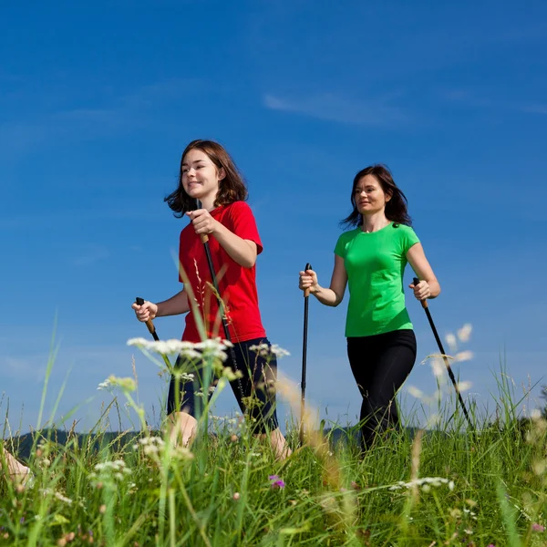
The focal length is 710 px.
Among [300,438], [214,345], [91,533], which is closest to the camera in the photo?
[214,345]

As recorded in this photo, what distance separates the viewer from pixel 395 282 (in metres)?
6.22

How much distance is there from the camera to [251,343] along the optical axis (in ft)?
17.5

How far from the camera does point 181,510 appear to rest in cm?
280

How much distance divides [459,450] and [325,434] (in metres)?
0.87

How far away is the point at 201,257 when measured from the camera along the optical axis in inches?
227

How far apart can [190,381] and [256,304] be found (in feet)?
2.69

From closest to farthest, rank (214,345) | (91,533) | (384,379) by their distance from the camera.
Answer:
(214,345) → (91,533) → (384,379)

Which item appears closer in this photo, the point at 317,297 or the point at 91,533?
the point at 91,533

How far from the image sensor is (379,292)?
6.12 metres

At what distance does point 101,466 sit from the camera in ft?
8.66

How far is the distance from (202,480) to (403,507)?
131cm

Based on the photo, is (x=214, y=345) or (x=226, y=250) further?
(x=226, y=250)

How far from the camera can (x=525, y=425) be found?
246 inches

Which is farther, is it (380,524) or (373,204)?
(373,204)

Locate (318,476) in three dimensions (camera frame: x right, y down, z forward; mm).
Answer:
(248, 1116, 3908)

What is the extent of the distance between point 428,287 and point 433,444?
5.21 feet

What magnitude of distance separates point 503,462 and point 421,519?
1.71m

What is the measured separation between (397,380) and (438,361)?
204 centimetres

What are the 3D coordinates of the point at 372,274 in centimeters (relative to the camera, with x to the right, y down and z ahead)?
(87, 1, 622)

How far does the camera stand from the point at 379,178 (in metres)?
6.66

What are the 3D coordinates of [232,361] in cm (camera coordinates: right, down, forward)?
(-29, 63, 512)

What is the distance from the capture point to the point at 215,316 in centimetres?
540
